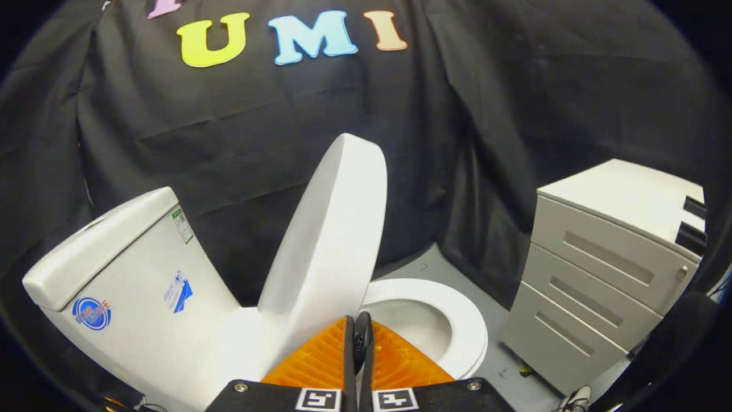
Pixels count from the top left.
1. Is the separation between the spot at pixel 517,99 and the camera under 180 cm?
a) No b) Yes
b)
2. how far away is the spot at pixel 161,148 from the camera in this shot
a) 149.9 cm b) 75.9 cm
b)
3. the depth at the spot at pixel 455,93?
a) 240.2 cm b) 22.8 cm c) 109.5 cm d) 49.9 cm
c)
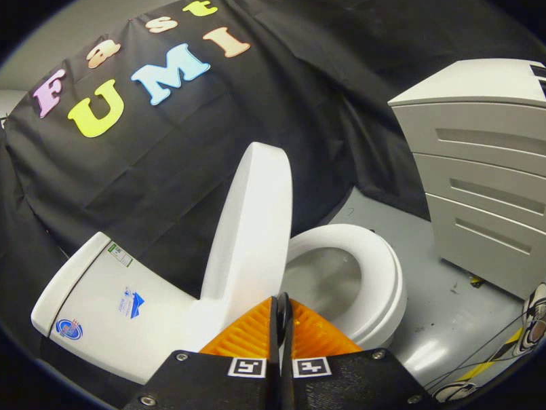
4. Is the separation between the spot at pixel 212,73 and the camera under 200 cm?
a) Yes b) No
a)
5. how far away is the spot at pixel 118,322 from the camera in this shot
a) 52.1 cm b) 106.6 cm c) 218.3 cm d) 25.4 cm
d)
6. the depth at the spot at pixel 211,119?
a) 64.6 cm b) 96.3 cm
b)
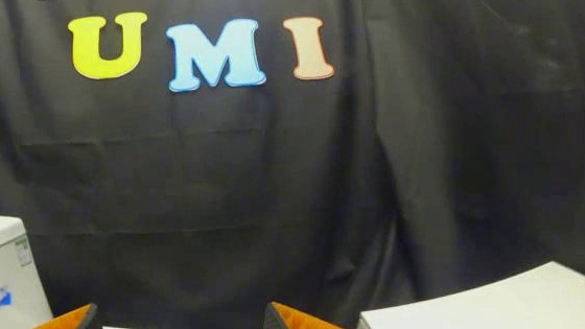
7. Is the separation between the spot at pixel 119,108 and the camera under 280 cm?
a) Yes b) No
a)
8. how far away is the spot at pixel 335,74 from the camera in this shot
a) 134.2 cm b) 61.3 cm c) 293.9 cm
a)
9. the depth at the spot at pixel 62,51?
a) 59.7 cm b) 105.6 cm
b)
